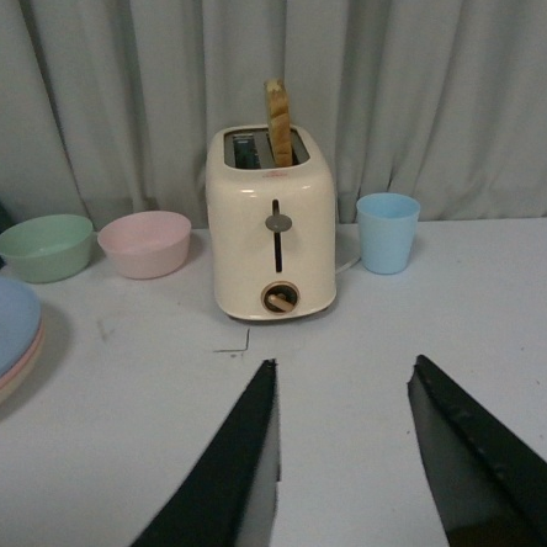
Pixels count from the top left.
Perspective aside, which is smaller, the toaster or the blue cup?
the blue cup
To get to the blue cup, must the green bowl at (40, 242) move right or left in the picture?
right
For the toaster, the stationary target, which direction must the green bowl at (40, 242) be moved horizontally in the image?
right
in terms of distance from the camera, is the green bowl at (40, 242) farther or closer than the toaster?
farther
